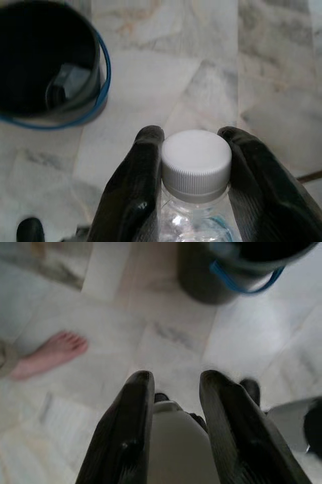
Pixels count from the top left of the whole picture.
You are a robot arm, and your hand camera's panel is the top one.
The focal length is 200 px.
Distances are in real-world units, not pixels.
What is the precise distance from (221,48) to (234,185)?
2.729ft

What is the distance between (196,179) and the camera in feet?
0.24

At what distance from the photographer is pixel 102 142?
2.348 feet

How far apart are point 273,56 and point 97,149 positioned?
789 mm

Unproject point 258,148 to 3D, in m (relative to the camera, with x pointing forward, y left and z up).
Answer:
(0.068, -0.034, -0.010)

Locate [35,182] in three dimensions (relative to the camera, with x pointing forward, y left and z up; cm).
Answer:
(67.8, 40.9, -21.7)

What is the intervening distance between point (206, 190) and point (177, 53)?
2.544 ft

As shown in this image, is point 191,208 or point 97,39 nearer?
point 191,208

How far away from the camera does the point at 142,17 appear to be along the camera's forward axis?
819mm

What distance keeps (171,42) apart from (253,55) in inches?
13.45

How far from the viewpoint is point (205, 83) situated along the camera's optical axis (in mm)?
782

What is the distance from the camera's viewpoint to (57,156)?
27.43 inches

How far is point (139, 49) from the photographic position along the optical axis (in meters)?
0.79

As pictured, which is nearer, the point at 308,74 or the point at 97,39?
the point at 97,39

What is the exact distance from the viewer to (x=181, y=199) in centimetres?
7.6

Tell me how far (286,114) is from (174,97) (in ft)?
1.53

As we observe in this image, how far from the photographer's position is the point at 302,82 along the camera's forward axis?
33.04 inches

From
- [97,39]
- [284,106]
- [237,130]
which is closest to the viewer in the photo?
[237,130]

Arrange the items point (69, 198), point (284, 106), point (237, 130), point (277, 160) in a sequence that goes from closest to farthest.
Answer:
point (277, 160) → point (237, 130) → point (69, 198) → point (284, 106)

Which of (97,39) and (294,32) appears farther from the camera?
(294,32)

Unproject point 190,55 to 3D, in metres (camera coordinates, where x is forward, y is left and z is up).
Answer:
(0.798, -0.122, 0.243)

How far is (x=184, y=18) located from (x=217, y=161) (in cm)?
86.6

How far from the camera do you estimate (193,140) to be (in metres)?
0.09
